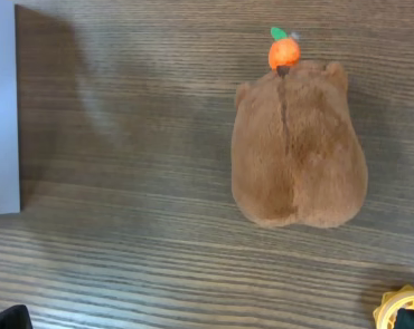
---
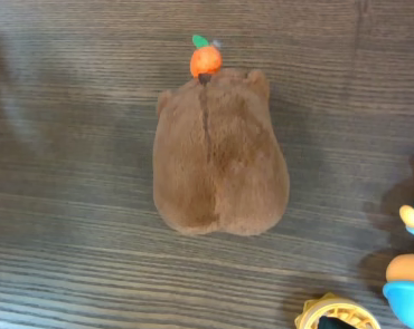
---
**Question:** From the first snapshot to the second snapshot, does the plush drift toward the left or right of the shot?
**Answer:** left

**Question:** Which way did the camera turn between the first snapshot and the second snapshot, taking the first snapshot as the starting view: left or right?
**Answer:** right

